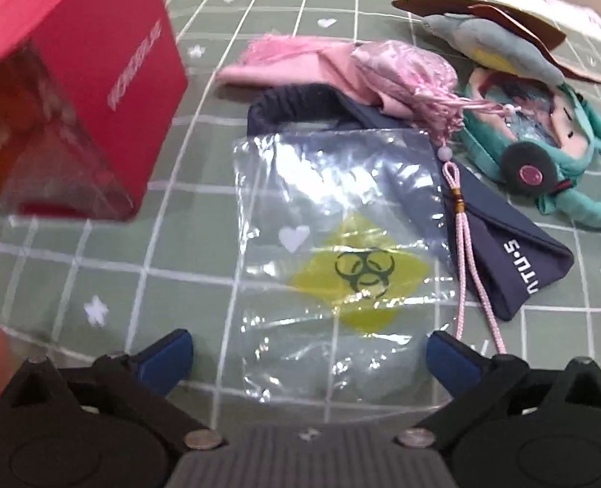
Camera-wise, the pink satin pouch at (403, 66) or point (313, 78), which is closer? pink satin pouch at (403, 66)
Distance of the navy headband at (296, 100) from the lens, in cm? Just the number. 19.1
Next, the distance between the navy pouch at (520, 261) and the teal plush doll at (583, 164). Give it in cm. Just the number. 7.8
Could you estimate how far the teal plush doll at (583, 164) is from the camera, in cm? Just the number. 15.7
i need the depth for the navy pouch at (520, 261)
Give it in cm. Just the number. 15.1
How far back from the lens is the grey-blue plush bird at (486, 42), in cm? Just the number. 16.4
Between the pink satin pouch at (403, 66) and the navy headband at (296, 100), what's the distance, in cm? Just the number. 6.2
